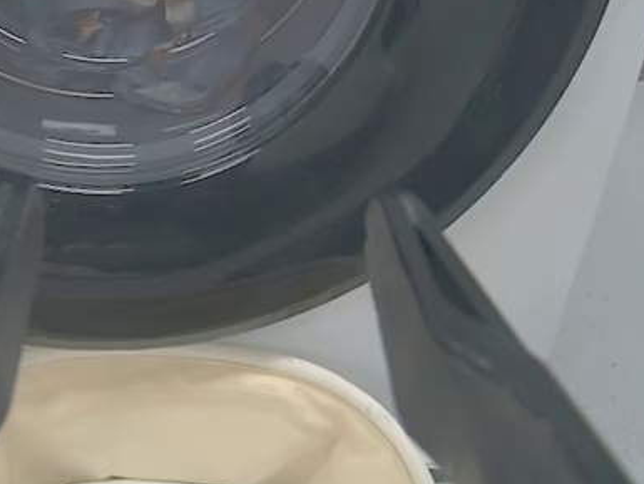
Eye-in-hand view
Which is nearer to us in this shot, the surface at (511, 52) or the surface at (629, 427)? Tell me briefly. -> The closer one is the surface at (511, 52).
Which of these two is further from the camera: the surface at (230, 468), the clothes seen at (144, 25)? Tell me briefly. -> The surface at (230, 468).
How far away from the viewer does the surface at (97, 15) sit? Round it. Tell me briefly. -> I'd estimate 42 cm.
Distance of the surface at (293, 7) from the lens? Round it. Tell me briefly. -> That's 41 cm.
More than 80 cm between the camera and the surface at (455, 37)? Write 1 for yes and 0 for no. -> 0
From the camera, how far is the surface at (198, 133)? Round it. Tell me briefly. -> Estimated at 45 cm.
